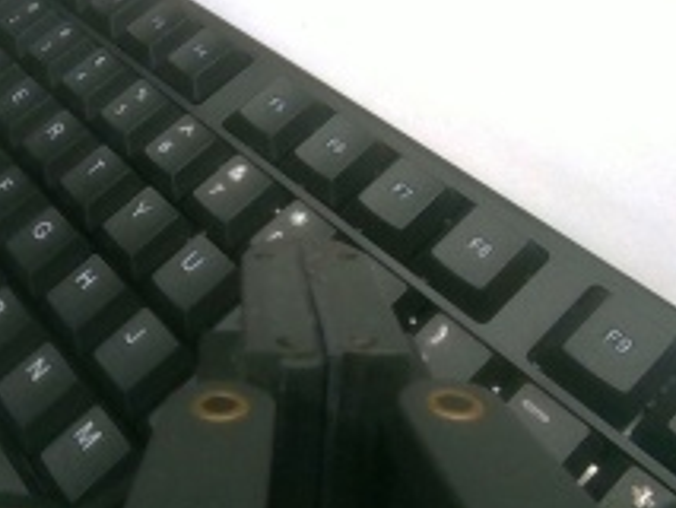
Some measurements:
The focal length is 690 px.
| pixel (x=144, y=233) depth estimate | 14 centimetres |
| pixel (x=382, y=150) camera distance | 15 centimetres |
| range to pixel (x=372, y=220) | 14 centimetres |
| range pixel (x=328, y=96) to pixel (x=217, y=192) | 4 centimetres |
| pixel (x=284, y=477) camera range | 8 centimetres |
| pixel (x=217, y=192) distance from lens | 15 centimetres |
